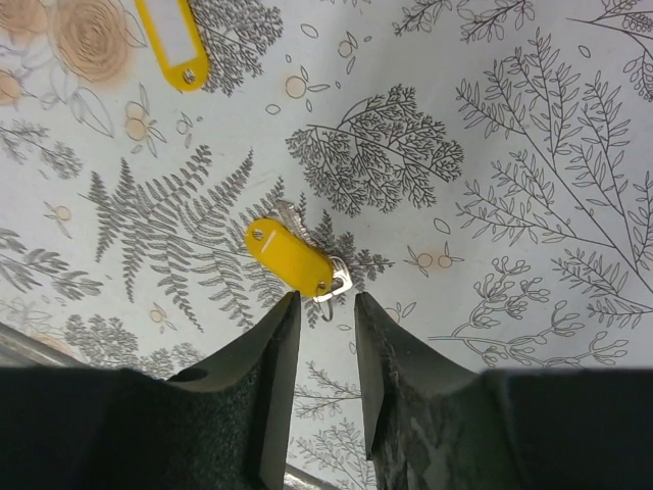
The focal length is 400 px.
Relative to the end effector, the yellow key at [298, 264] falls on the left.
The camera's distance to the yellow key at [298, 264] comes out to 8 inches.
